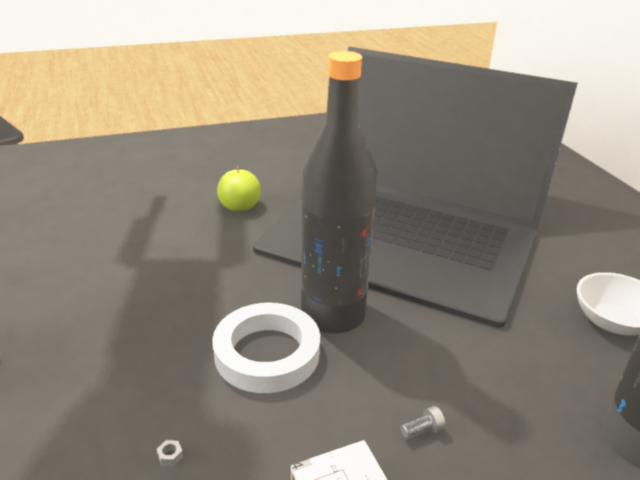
In camera coordinates, the bottle located at x=338, y=207 has a depth of 23 in.
The bowl located at x=611, y=302 appears at a camera distance of 29 in.
The scene depth at the bolt located at x=425, y=423 is 22 in.
